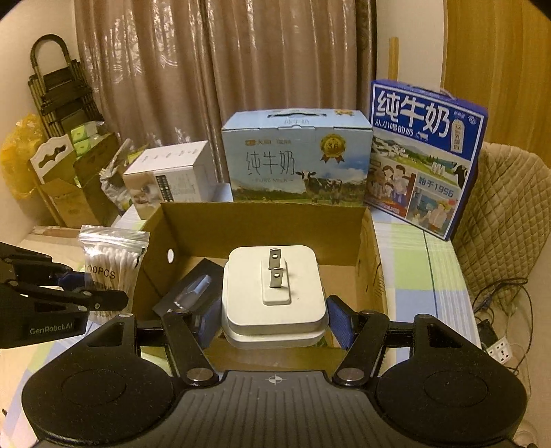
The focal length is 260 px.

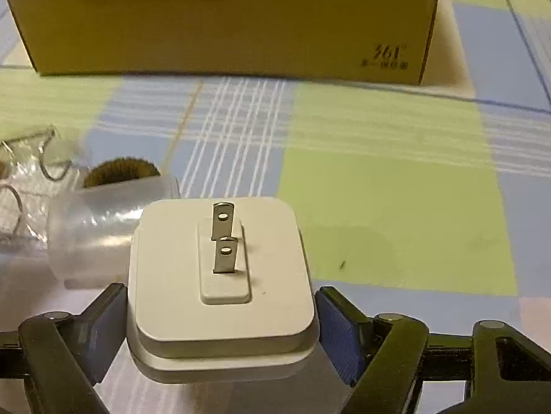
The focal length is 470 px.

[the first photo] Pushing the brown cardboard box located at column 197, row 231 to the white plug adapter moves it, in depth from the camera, closer
